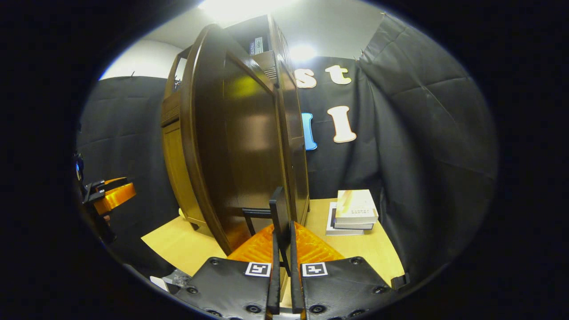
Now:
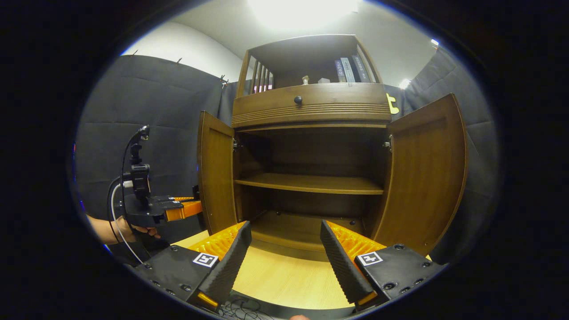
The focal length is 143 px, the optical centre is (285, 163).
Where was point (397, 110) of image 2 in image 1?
[349, 79]
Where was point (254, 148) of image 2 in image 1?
hidden
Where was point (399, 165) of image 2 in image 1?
[275, 134]
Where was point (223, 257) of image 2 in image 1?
on the gripper
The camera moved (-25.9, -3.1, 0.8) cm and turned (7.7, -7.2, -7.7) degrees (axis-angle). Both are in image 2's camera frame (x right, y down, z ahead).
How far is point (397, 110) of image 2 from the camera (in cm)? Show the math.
Same point in image 1: (349, 79)
Lens distortion: too large to triangulate
Depth by eye ≈ 86.0 cm
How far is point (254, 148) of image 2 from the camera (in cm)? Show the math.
Same point in image 1: hidden, so can't triangulate
Depth by eye ≈ 68.9 cm
